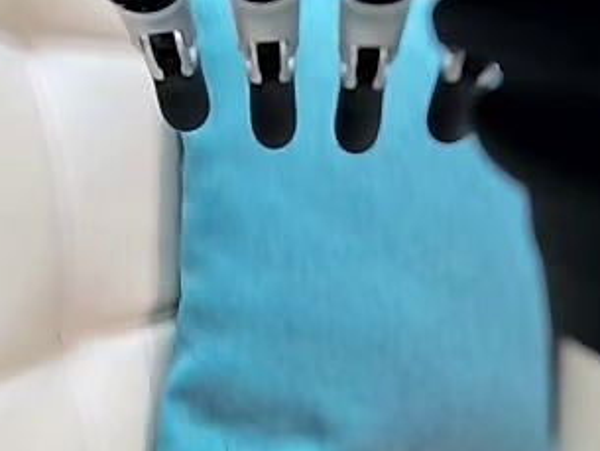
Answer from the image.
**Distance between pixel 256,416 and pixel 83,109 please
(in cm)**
22 centimeters.

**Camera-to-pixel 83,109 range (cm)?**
38 centimeters.

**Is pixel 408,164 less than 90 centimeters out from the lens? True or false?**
True.

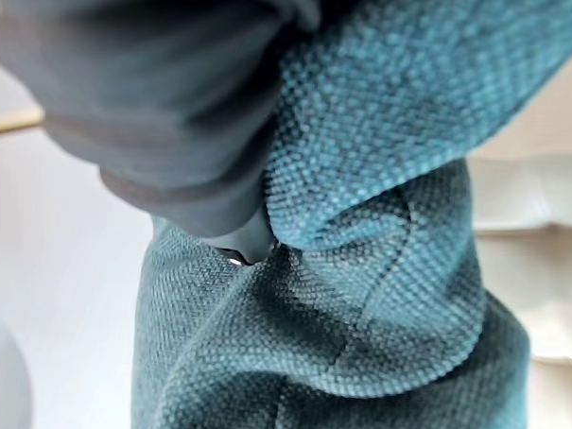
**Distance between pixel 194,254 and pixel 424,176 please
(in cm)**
7 centimeters.

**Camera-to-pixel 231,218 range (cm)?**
7 centimeters.

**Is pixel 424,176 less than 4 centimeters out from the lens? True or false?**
False.

